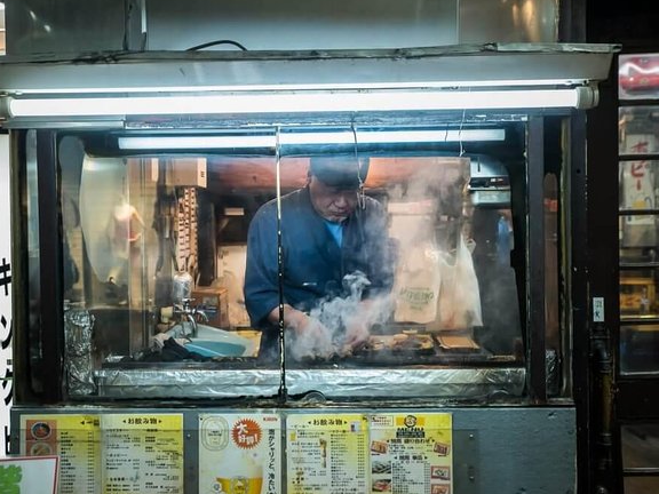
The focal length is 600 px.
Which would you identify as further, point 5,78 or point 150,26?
point 150,26

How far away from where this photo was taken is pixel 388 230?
370 cm

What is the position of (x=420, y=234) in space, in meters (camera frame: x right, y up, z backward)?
(0.57, 0.07, -3.72)

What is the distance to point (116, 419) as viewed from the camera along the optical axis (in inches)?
125

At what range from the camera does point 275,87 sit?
2.73 m

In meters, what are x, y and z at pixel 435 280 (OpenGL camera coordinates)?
(0.67, -0.21, -3.76)

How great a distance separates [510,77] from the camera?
8.79 feet

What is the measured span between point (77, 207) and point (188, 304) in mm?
879

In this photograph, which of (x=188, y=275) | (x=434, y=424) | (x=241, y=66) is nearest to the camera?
(x=241, y=66)

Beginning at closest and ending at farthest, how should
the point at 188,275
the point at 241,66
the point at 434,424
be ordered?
the point at 241,66 → the point at 434,424 → the point at 188,275

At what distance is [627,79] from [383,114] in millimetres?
1775

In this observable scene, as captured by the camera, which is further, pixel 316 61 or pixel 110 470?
pixel 110 470

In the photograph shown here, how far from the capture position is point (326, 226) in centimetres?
370

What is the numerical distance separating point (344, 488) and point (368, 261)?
51.8 inches

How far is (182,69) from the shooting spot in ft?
8.61

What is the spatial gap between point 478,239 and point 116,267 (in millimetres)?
2288

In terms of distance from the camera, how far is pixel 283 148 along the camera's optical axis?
3.48m

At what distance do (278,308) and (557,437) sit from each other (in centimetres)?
169

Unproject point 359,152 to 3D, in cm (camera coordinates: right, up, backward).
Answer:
(18, 56, -357)

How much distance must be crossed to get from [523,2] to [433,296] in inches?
69.6

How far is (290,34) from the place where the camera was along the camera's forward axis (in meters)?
3.41

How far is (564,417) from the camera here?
314cm

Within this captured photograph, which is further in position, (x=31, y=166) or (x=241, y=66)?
(x=31, y=166)
